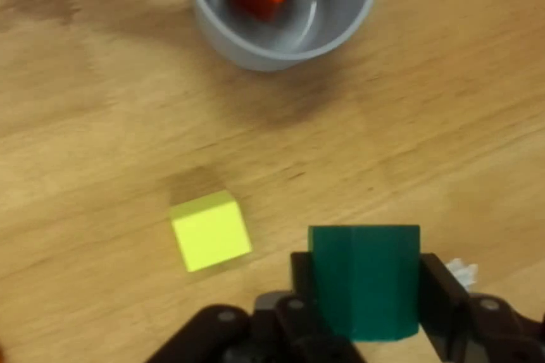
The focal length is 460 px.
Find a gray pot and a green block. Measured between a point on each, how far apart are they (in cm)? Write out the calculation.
Gray pot: at (237, 52), depth: about 22.0 cm
Green block: at (365, 274), depth: about 15.6 cm
Offset in the image plane: about 11.0 cm
Depth offset = 22.0 - 15.6 = 6.4 cm
Total distance = sqrt(offset in the image plane^2 + depth offset^2) = sqrt(11.0^2 + 6.4^2) = 12.7 cm
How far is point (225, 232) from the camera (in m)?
0.238
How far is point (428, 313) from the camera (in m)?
0.152
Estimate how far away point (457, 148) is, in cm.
29.5
